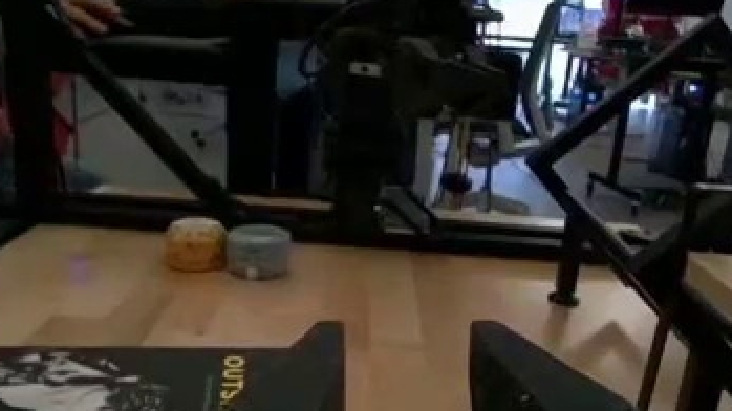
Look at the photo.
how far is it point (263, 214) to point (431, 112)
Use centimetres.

Around 26.3 cm.

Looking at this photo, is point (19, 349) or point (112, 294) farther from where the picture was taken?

Point (112, 294), it's more distant.

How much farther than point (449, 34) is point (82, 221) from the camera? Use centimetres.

Looks like 16.1 cm.

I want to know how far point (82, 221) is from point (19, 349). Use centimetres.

Roughly 33.6 cm.

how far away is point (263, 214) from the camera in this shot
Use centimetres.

The depth is 78.2 cm.

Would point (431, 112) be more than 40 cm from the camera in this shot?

Yep

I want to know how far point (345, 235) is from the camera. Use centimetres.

It's 77.7 cm away.

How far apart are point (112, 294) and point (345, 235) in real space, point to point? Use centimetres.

Roughly 27.3 cm in a straight line.

